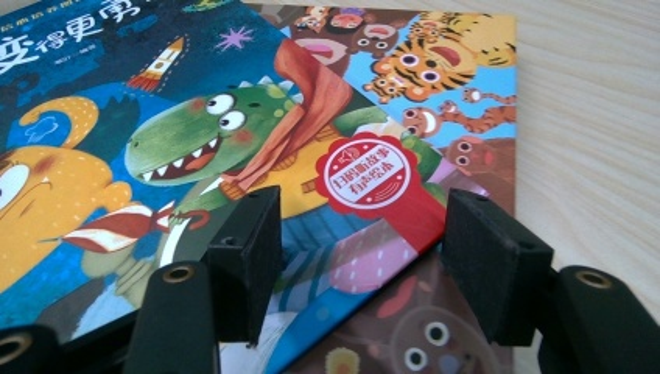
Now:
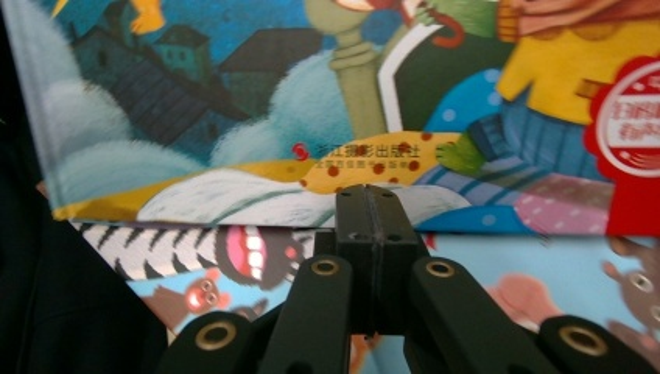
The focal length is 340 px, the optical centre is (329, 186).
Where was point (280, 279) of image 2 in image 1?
out of view
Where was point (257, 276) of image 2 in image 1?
out of view
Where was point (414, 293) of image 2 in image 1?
on the gripper
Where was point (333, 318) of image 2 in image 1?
on the gripper
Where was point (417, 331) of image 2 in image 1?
on the gripper
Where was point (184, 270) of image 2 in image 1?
out of view
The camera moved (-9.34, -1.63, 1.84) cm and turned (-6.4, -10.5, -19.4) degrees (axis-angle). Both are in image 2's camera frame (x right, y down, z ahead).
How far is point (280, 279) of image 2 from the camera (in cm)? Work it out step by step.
In image 1: out of view, so can't triangulate
Estimated depth ≈ 10.8 cm
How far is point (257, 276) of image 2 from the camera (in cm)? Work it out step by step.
In image 1: out of view, so can't triangulate
Estimated depth ≈ 10.9 cm
